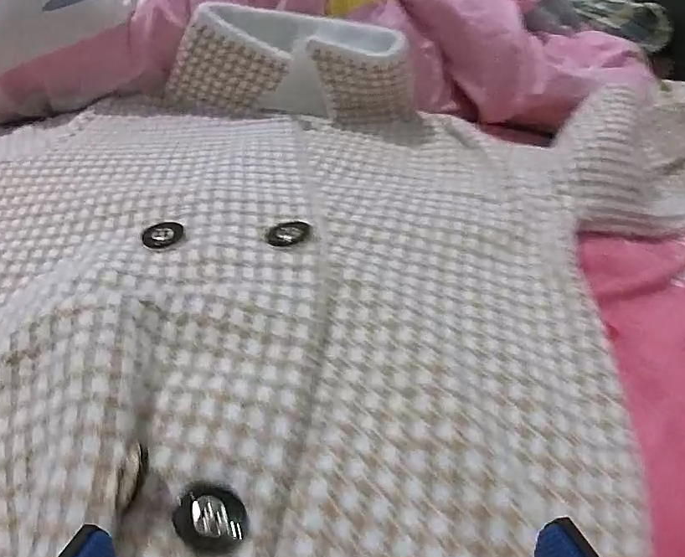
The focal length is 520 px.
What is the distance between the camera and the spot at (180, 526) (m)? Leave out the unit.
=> 0.166
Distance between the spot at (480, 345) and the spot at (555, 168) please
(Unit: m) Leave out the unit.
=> 0.229
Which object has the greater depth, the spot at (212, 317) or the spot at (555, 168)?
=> spot at (555, 168)
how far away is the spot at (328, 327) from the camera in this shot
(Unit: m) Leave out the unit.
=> 0.260
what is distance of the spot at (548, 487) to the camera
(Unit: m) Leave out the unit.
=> 0.194
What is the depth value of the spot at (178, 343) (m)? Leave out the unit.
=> 0.234
